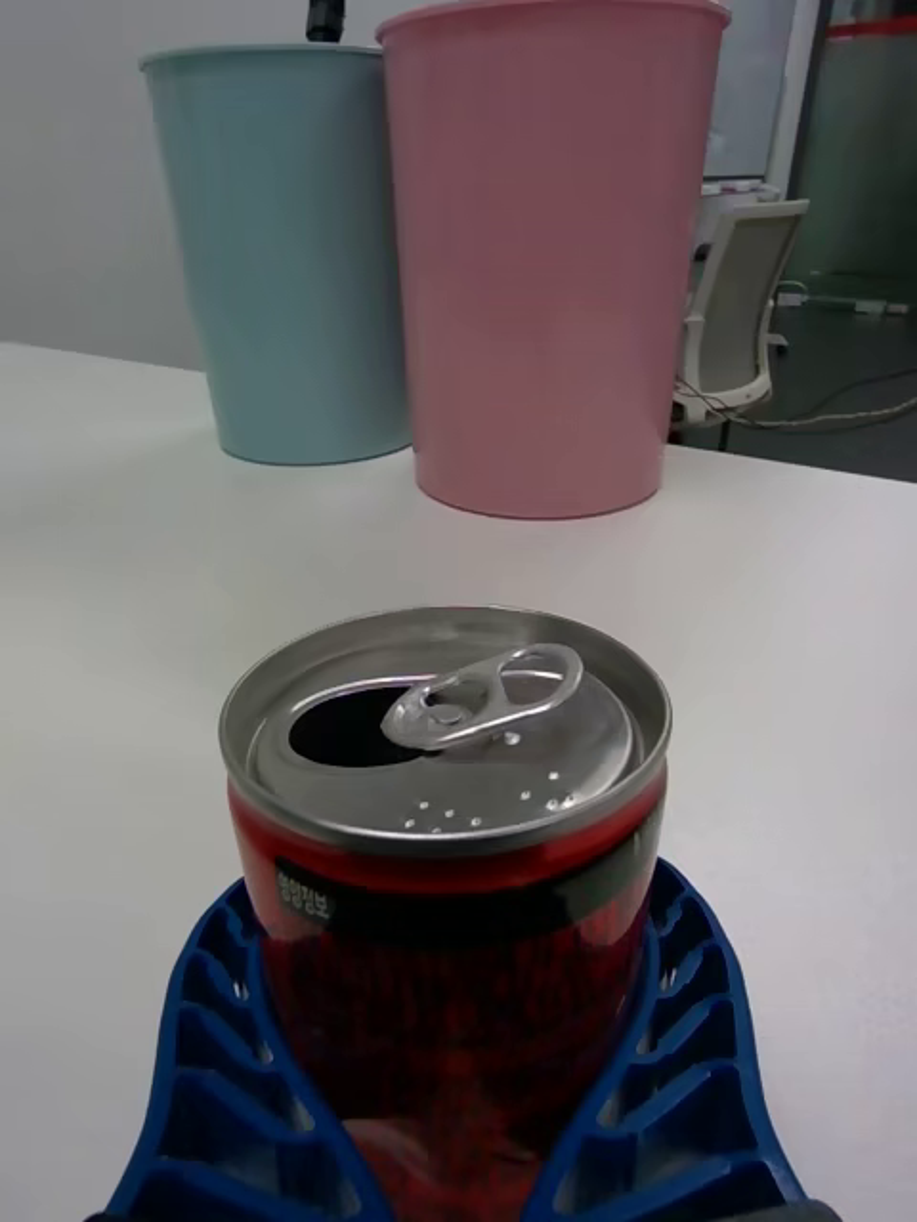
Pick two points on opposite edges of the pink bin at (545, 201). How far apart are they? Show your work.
Actual span: about 14.2 cm
Opposite edges: (400, 258), (688, 258)
Span in the image = 688 - 400 = 288 px
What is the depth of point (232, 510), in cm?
42.3
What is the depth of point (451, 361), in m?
0.376
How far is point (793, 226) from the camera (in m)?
2.122
